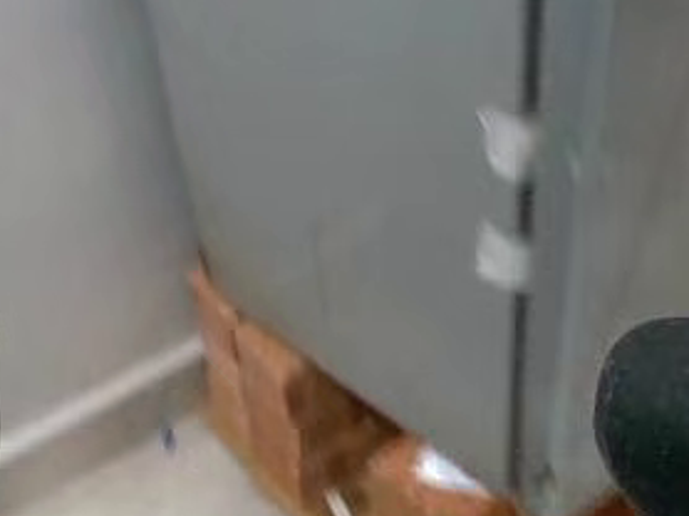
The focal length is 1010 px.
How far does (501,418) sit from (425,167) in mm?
180

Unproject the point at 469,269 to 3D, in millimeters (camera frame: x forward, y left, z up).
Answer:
(631, -75, -7)

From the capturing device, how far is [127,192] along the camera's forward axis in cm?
94.8

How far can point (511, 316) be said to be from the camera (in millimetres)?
617

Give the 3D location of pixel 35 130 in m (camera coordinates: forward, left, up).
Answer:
(0.860, 0.267, 0.110)

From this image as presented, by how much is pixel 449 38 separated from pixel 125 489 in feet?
2.12

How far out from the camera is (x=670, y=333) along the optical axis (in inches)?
3.92

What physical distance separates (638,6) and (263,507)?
0.66m

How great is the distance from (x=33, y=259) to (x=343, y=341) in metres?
0.30

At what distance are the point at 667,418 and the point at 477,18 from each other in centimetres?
45.8

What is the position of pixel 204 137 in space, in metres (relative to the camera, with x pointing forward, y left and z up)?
(0.852, 0.119, 0.101)

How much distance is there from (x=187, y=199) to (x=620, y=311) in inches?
20.02

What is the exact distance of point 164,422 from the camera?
108.4 cm

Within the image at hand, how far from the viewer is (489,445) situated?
0.71 m

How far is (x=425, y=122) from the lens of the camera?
1.964ft

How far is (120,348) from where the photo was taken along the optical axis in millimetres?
1030

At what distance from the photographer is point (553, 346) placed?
603mm

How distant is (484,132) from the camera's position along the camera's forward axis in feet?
1.84
